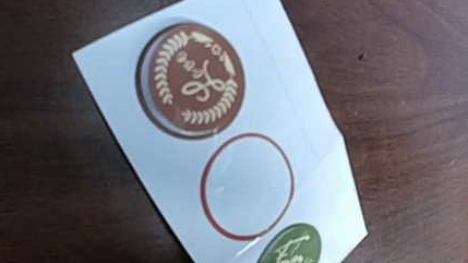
1. If the camera can't move and both are equally far away, which of the small white sticker card at 228,159 or the brown sticker at 190,79 would need a more telephoto setting to fill the picture? Return JSON.
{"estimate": "the brown sticker"}
2. Which of the small white sticker card at 228,159 or the brown sticker at 190,79 sits with a smaller gap to the image's upper border? Return JSON.
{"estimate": "the brown sticker"}
